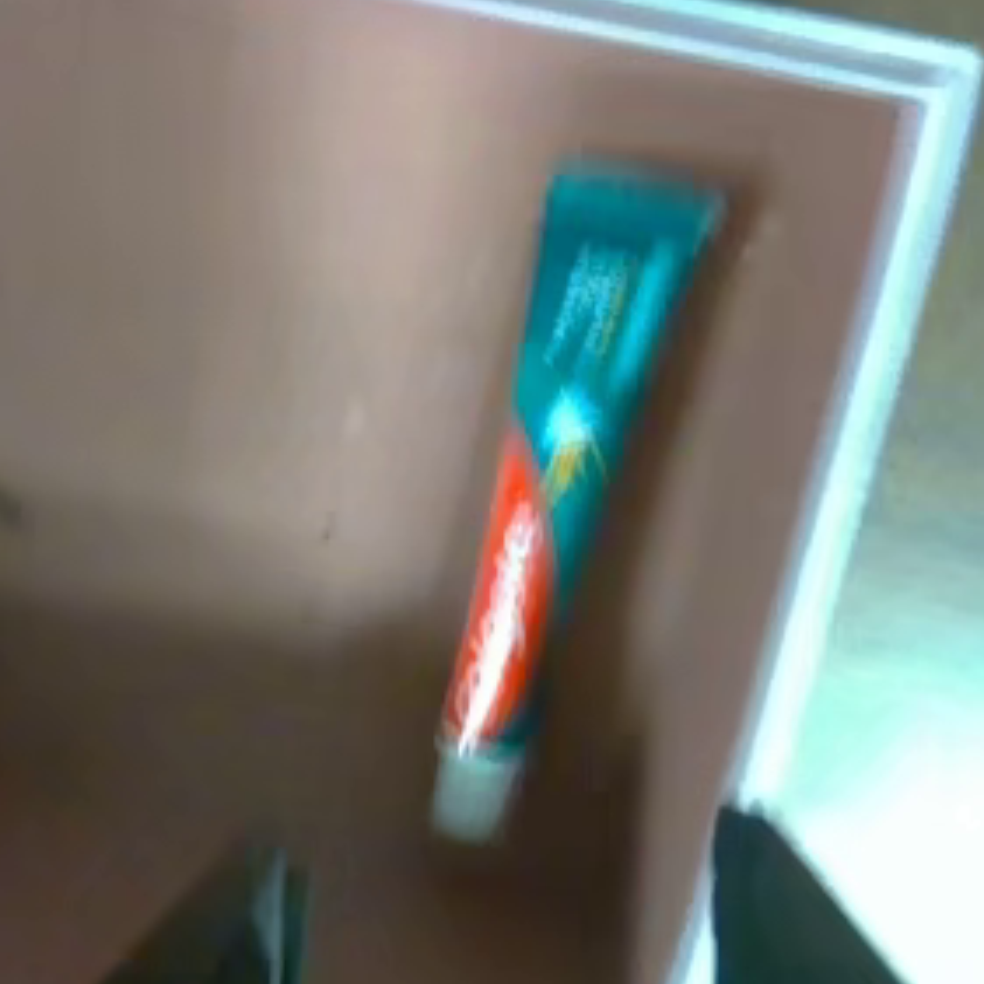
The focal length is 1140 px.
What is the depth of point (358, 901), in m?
0.27
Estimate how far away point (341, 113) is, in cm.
24.0
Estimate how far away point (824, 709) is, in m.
0.27
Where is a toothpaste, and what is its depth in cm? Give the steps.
Position in the image: (628, 218)
Opposite edges: (438, 751), (645, 174)
Apparent size = sqrt((645 - 438)^2 + (751 - 174)^2) = 613 px
True size ≈ 13.7 cm
Depth = focal length * true size / apparent size = 1140 * 13.7 / 613 = 25.5 cm
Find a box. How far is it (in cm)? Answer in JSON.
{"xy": [36, 159], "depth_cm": 24.8}
